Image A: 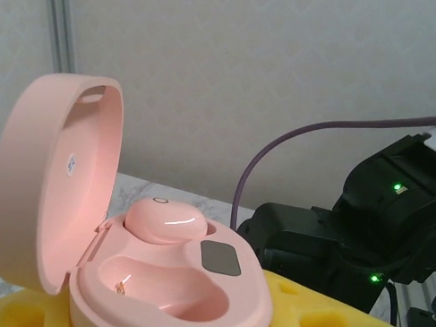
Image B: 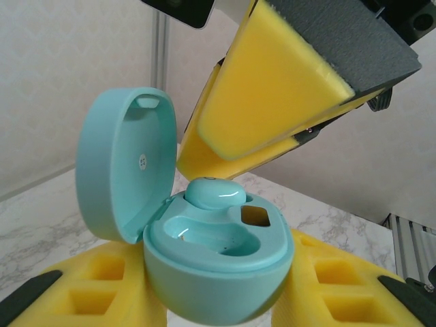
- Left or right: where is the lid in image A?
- Left.
